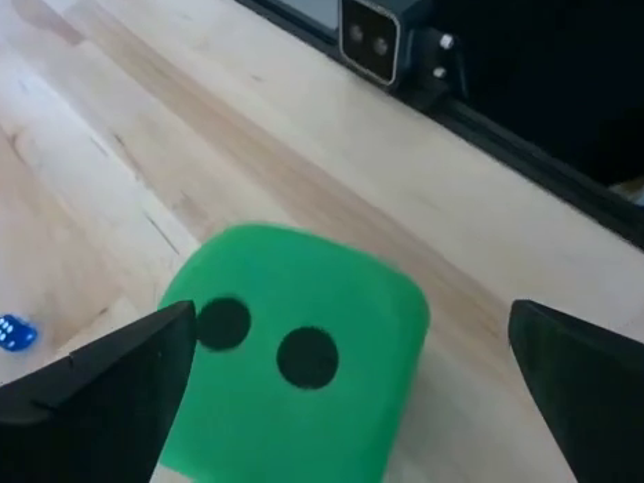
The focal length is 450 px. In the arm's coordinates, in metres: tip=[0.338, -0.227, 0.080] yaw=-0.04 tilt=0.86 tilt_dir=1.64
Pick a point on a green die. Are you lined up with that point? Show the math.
Green die: pixel (313, 315)
Spot straight below the gripper: (359, 335)
Error right in the image ≈ -0.012 m
Error up in the image ≈ 0.006 m
Image right, in the arm's axes = (cos(yaw), sin(yaw)) = (cos(-0.04), sin(-0.04)) = (0.999, -0.040)
Image up, in the arm's axes = (-sin(yaw), cos(yaw)) = (0.040, 0.999)
Move = error right × image right + error up × image up = -0.012 × (0.999, -0.040) + 0.006 × (0.040, 0.999) = (-0.012, 0.006) m
New position = tip + move = (0.338, -0.227) + (-0.012, 0.006) = (0.326, -0.221) m
Distance to move = √((-0.012)² + 0.006²) = 0.013 m
Lined up (within 0.02 m)? 0.013 < 0.02, so yes
